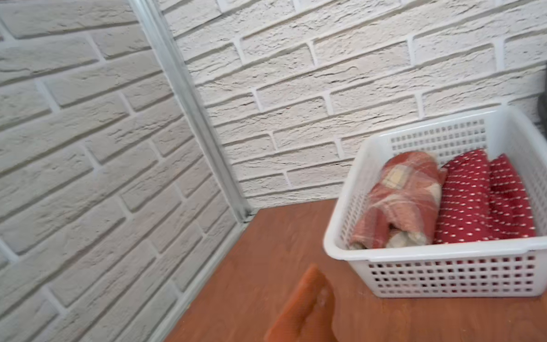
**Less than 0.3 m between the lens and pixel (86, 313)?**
no

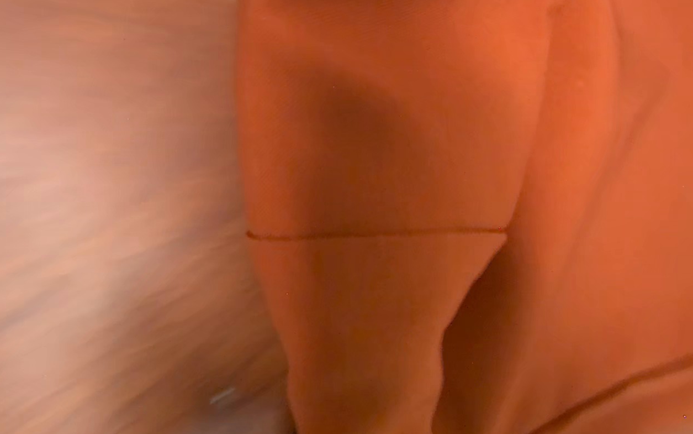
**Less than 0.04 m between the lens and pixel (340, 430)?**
no

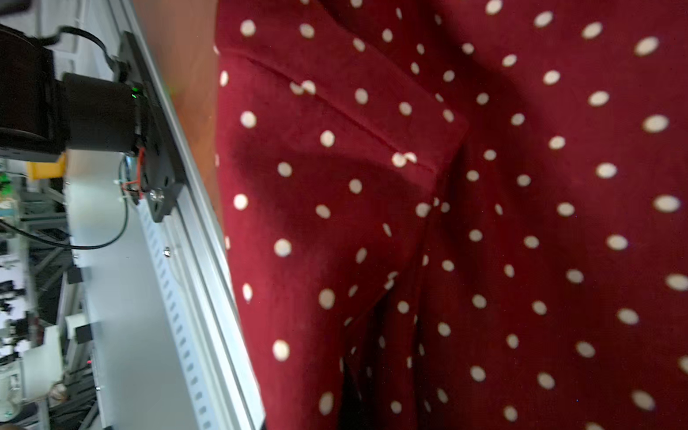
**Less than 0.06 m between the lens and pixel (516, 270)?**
no

